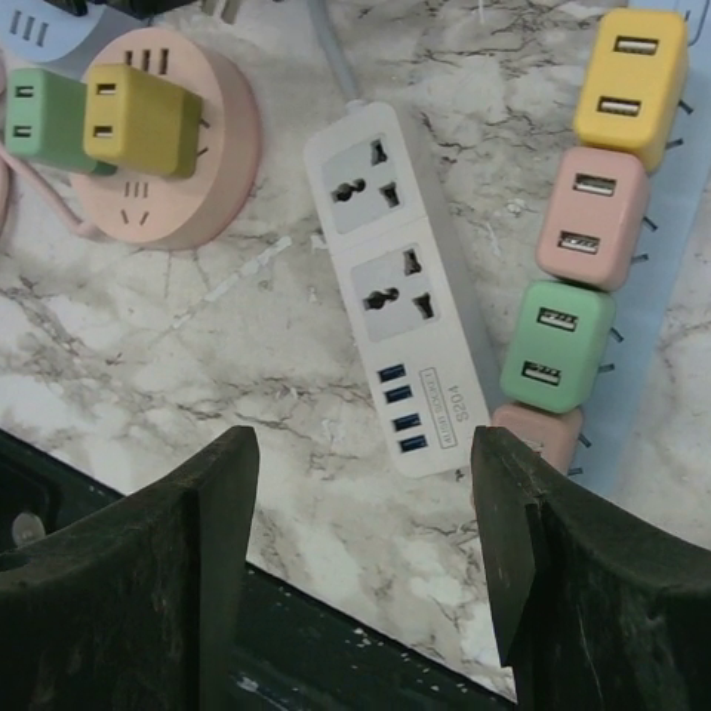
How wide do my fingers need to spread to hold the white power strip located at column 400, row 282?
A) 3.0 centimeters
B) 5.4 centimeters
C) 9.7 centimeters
B) 5.4 centimeters
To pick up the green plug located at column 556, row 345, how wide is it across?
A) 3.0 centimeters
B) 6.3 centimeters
A) 3.0 centimeters
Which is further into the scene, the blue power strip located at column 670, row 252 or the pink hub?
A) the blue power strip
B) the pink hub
B) the pink hub
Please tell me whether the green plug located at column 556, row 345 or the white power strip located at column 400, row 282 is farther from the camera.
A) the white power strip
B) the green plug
A) the white power strip
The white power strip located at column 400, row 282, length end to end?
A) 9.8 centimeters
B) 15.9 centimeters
B) 15.9 centimeters
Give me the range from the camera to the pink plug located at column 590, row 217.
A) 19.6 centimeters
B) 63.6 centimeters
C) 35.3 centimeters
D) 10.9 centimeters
A) 19.6 centimeters
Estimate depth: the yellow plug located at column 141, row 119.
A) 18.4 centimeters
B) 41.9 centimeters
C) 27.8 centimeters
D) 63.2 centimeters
C) 27.8 centimeters
